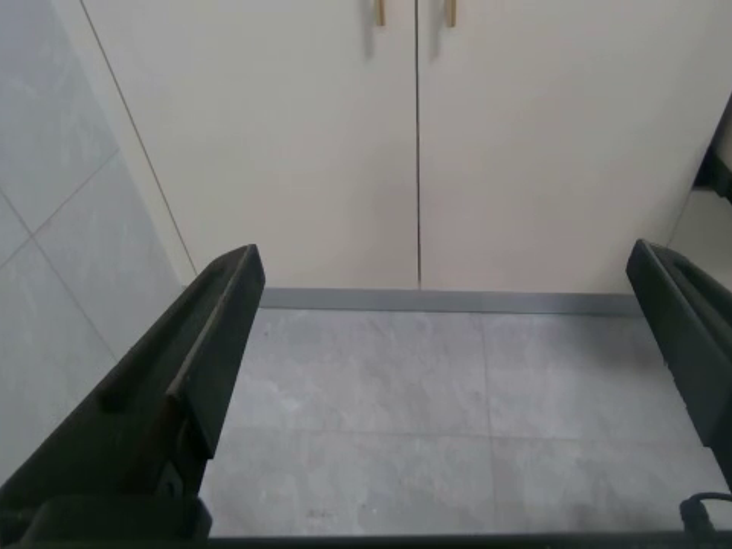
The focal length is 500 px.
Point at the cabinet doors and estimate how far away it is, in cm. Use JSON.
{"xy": [407, 138], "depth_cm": 63.0}
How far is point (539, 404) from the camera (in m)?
0.777
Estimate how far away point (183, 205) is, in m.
0.712
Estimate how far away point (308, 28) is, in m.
0.540
